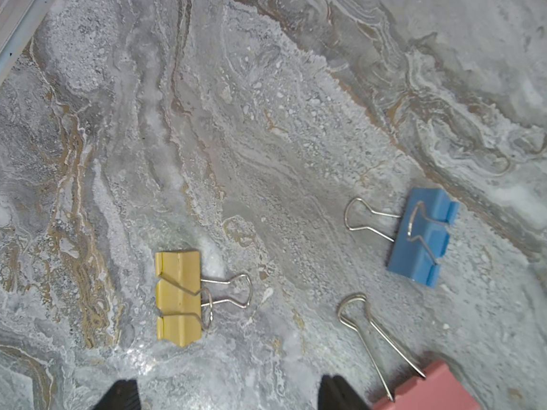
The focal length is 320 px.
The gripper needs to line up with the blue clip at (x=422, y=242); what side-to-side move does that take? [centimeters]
right: 10.9cm
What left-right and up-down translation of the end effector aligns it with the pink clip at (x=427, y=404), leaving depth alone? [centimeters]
right: 11.0cm, down: 8.3cm
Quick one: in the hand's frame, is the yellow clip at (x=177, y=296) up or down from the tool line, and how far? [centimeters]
down: 3.8cm
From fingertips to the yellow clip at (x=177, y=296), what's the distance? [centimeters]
9.3cm
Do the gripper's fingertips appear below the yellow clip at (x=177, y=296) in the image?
yes
